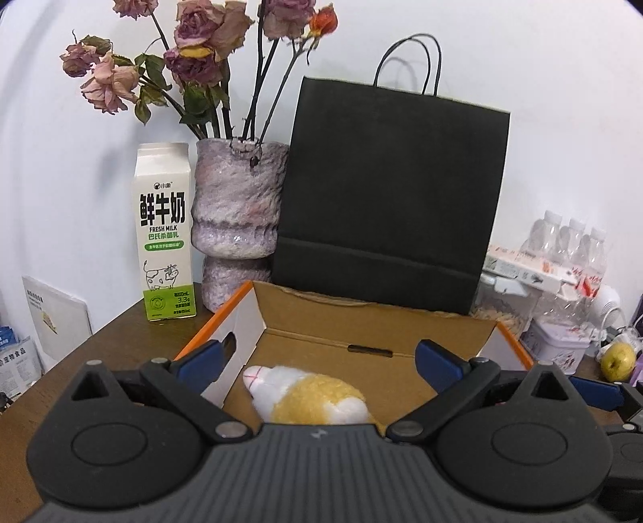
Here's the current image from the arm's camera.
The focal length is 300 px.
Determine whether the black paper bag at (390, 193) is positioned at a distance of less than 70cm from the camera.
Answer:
Yes
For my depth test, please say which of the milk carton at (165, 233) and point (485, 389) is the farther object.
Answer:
The milk carton at (165, 233)
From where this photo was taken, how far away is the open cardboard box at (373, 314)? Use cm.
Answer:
Approx. 35.0cm
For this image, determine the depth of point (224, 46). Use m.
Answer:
Approx. 0.219m
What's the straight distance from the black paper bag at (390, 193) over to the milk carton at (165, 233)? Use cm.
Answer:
Approx. 27.0cm
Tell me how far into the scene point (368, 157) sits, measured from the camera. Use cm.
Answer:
Approx. 31.3cm
